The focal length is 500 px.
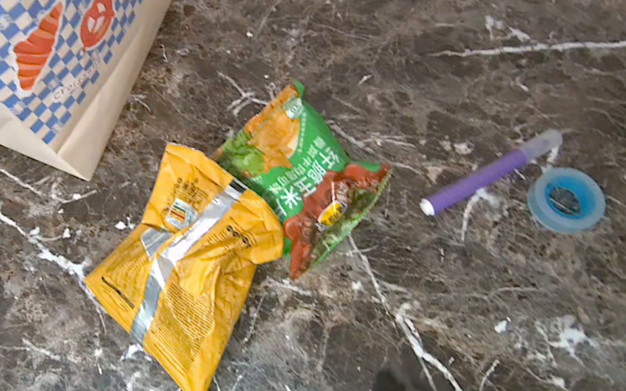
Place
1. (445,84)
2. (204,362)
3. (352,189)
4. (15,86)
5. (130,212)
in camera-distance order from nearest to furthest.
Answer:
(15,86) < (204,362) < (352,189) < (130,212) < (445,84)

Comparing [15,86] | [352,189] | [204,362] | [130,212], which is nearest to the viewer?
[15,86]

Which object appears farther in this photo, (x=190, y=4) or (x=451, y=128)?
(x=190, y=4)

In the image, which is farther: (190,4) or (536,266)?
(190,4)

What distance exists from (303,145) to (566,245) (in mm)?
228

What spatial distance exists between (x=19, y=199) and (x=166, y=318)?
23.4 cm

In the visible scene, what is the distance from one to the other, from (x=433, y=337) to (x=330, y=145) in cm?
17.1

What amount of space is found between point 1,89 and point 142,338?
0.800 ft

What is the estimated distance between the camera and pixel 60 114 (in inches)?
16.54

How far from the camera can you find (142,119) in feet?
1.788

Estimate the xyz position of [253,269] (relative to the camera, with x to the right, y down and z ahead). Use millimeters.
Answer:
(-56, 60, 464)

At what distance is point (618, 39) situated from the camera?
1.875 ft

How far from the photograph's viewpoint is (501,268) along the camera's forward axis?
51.2 centimetres

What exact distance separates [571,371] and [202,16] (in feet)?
1.514

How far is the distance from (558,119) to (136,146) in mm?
410

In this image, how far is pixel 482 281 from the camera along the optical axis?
1.667 feet

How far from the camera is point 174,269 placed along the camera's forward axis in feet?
1.445

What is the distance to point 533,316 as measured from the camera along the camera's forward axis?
0.502m

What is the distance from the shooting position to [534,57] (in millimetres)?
566

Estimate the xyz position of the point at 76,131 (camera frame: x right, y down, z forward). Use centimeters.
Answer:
(-23.4, -5.6, 46.3)

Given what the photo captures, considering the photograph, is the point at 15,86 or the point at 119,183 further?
the point at 119,183

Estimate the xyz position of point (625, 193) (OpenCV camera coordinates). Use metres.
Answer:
(0.251, -0.009, 0.532)

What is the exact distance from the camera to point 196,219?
0.446 meters
